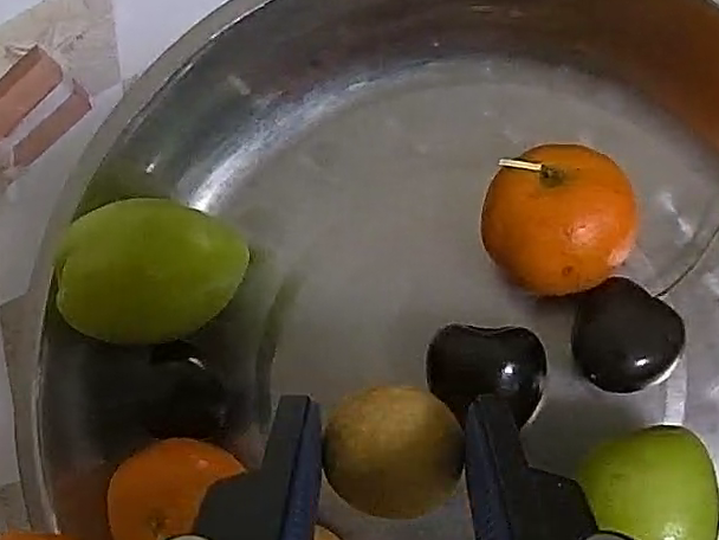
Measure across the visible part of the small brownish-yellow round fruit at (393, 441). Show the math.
Actual size ≈ 2.3 cm
Edges: (393, 386), (393, 518)
Size in the image = 518 − 386 = 132 px
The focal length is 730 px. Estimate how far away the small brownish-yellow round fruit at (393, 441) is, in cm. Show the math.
Depth = focal length × actual size ÷ size in the image = 730 × 2.3 ÷ 132 = 12.7 cm
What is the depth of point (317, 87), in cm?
20.7
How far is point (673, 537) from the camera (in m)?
0.130
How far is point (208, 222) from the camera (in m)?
0.186
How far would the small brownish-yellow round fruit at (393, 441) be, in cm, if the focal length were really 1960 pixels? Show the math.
Depth = focal length × actual size ÷ size in the image = 1960 × 2.3 ÷ 132 = 34.2 cm
